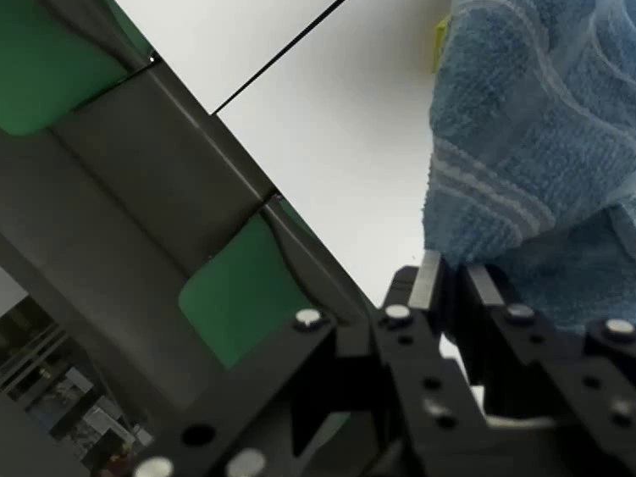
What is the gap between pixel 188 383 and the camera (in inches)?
69.73

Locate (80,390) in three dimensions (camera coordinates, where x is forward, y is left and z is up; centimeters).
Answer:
(469.8, 188.9, -120.2)

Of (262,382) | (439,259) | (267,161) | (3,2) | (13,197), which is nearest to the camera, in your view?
(262,382)

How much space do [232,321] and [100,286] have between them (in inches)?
26.20

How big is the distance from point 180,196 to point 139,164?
13.7 centimetres

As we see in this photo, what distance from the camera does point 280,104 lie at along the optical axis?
0.760 m

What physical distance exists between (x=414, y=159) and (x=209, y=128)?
2.421 ft

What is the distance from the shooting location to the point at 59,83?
44.26 inches

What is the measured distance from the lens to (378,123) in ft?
2.313

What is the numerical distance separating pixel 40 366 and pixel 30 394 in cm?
21.2

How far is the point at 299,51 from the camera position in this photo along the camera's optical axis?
69.5cm

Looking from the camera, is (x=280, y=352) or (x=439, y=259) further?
(x=439, y=259)

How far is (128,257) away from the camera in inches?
68.28

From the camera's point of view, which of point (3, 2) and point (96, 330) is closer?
point (3, 2)

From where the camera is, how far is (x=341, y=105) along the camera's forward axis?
71.5 centimetres

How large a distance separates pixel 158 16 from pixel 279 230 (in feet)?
2.073

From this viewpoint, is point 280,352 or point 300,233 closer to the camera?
point 280,352

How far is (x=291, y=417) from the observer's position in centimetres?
11.1

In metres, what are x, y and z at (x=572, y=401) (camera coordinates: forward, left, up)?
(0.091, -0.040, -0.025)

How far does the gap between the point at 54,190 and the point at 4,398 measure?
3.341m

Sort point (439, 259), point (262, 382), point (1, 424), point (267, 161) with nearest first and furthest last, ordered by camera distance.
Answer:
point (262, 382)
point (439, 259)
point (267, 161)
point (1, 424)

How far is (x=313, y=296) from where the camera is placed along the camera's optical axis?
139.6 centimetres

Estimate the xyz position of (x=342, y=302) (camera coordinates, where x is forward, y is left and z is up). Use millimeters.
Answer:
(1385, -59, -150)
